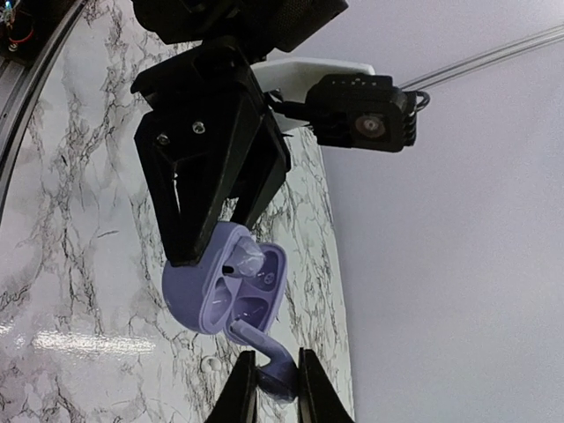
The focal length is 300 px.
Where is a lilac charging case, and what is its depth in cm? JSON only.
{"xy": [204, 299], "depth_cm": 10.8}
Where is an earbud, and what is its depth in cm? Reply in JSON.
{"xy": [278, 374], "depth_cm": 8.4}
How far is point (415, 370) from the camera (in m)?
0.58
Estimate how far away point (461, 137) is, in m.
0.66
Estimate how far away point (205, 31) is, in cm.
20.8
